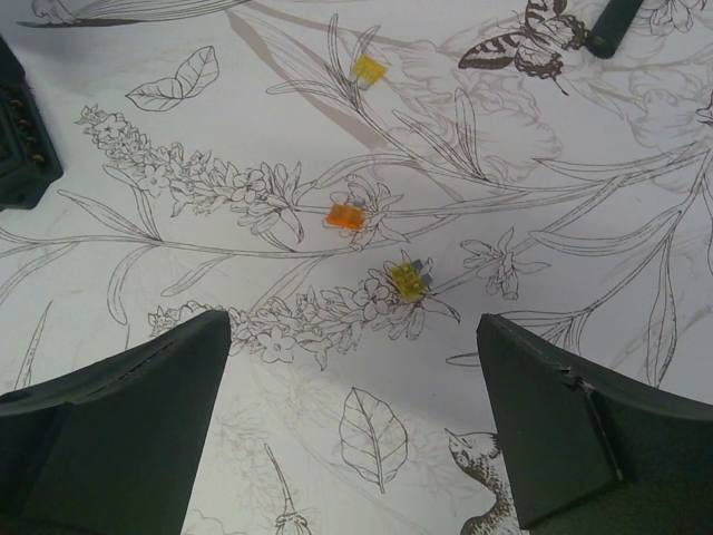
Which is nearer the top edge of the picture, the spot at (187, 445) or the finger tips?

the finger tips

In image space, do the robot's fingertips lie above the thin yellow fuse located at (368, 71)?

no

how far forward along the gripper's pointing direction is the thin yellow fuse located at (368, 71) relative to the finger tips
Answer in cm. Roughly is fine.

19 cm

